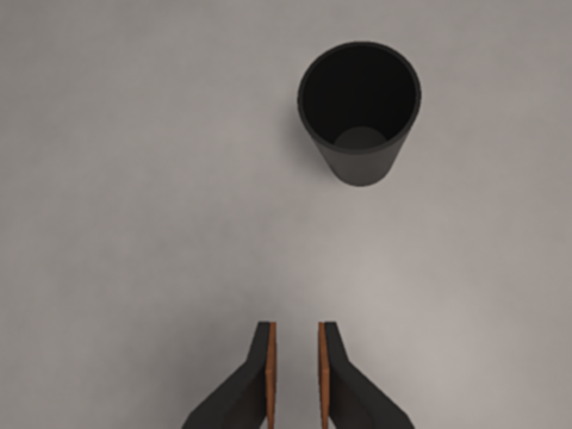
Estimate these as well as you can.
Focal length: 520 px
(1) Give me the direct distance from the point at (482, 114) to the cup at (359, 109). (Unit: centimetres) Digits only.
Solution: 9.5
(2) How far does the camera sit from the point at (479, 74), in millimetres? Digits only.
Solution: 393
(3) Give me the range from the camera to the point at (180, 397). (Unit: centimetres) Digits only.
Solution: 37.2
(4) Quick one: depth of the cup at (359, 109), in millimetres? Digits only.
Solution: 370
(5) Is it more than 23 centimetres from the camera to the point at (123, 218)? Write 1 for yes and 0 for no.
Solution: 1
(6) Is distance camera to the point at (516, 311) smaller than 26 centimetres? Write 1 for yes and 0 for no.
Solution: 0
